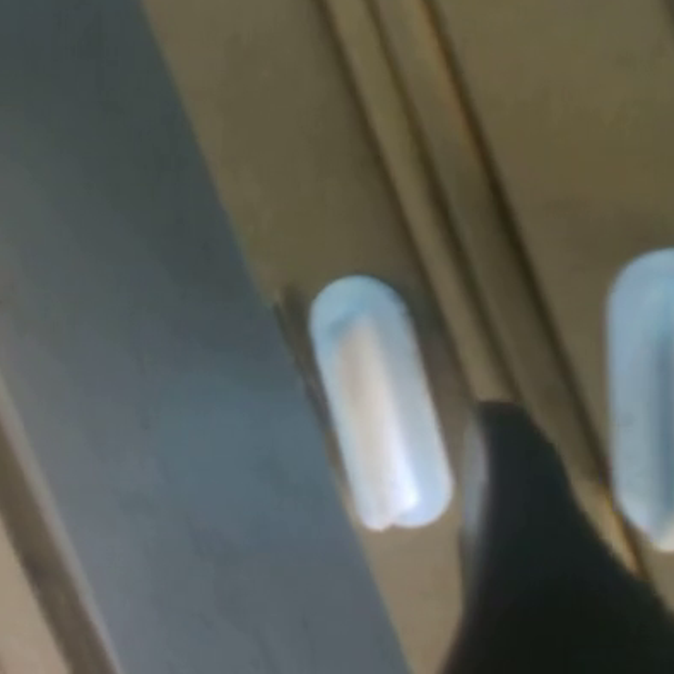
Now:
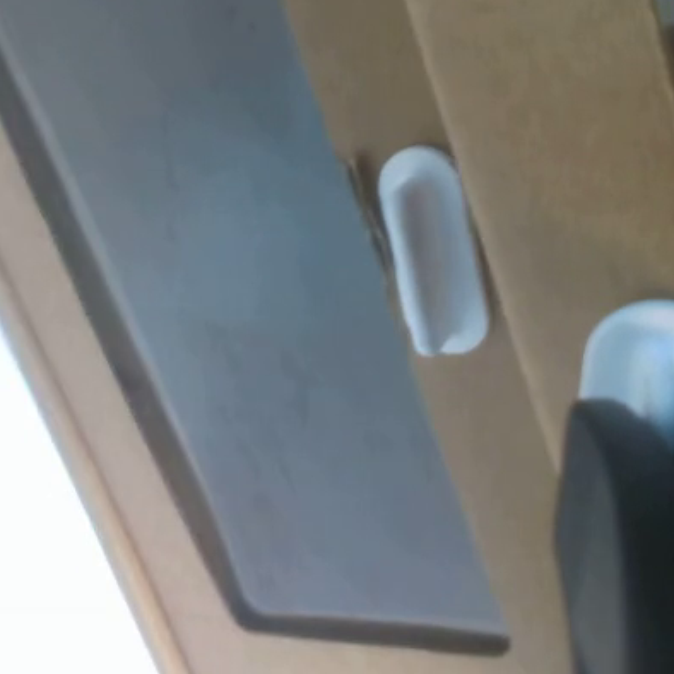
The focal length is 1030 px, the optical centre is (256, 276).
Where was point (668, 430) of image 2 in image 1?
on the gripper
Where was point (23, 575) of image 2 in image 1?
out of view
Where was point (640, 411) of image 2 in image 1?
moved
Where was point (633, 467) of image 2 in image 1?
on the gripper
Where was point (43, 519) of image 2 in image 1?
out of view
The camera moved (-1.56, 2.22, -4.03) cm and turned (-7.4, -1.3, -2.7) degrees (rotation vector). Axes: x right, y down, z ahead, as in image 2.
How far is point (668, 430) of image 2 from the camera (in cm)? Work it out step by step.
Same point in image 1: it moves with the camera, so can't triangulate
Depth: about 10.5 cm
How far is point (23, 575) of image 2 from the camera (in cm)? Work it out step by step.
Same point in image 1: out of view, so can't triangulate
Depth: about 25.6 cm
